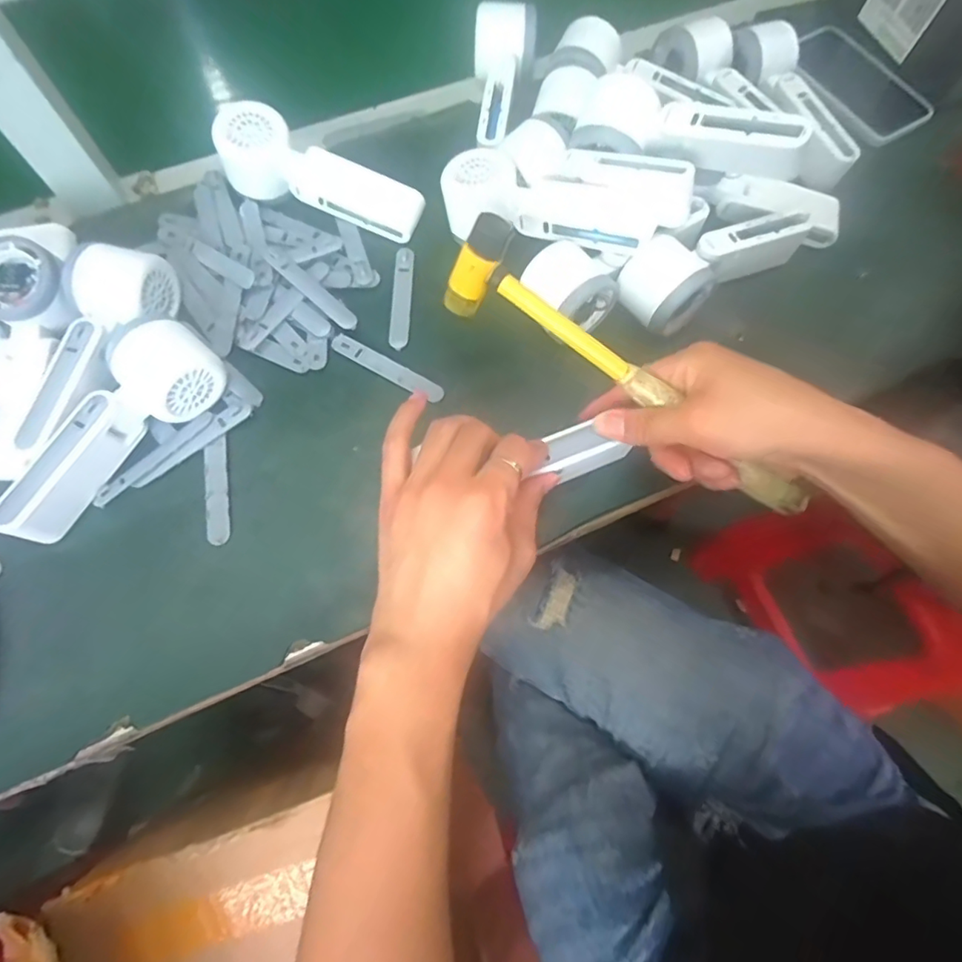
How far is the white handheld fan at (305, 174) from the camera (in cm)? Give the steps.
Endpoints: (211, 124), (410, 239)
Real size ≈ 19.2 cm
Size in the image = sqrt((410 - 211)^2 + (239 - 124)^2) = 230 px
Focal length ≈ 560 px
Depth = focal length * real size / size in the image = 560 * 19.2 / 230 = 46.7 cm
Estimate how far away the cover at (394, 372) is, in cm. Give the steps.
Endpoints: (332, 339), (442, 398)
Real size ≈ 9.5 cm
Size in the image = sqrt((442 - 332)^2 + (398 - 339)^2) = 125 px
Depth = focal length * real size / size in the image = 560 * 9.5 / 125 = 42.6 cm
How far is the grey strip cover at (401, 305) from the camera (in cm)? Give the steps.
Endpoints: (406, 247), (397, 350)
Real size ≈ 8.3 cm
Size in the image = sqrt((406 - 397)^2 + (350 - 247)^2) = 103 px
Depth = focal length * real size / size in the image = 560 * 8.3 / 103 = 45.1 cm
